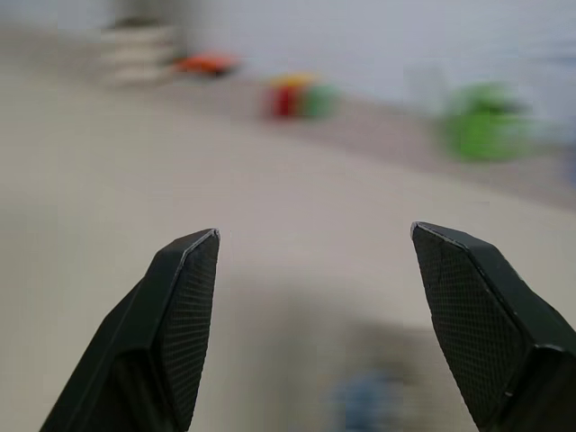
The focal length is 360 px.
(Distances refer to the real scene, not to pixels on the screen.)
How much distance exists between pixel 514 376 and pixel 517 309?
0.011 metres

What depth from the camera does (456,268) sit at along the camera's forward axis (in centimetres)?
7.7

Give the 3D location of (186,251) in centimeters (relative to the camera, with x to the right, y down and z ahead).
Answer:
(-2.1, 0.8, 7.7)

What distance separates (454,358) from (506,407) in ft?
0.050

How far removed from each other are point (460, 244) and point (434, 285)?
0.015m

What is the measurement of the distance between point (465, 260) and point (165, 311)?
6.0 cm

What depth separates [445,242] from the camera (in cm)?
8.3

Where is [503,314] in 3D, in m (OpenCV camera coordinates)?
(0.039, 0.017, 0.062)

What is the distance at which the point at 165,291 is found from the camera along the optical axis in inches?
2.62

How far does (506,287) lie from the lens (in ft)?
0.214

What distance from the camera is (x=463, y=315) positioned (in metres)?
0.073

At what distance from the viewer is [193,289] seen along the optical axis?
77 millimetres

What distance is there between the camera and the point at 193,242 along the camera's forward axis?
8.3 cm

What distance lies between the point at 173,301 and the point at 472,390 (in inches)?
2.40

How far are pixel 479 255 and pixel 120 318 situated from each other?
71 mm

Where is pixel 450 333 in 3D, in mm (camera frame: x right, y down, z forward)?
(37, 26, 78)

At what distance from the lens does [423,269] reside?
9.5 cm

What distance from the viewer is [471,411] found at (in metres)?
0.070
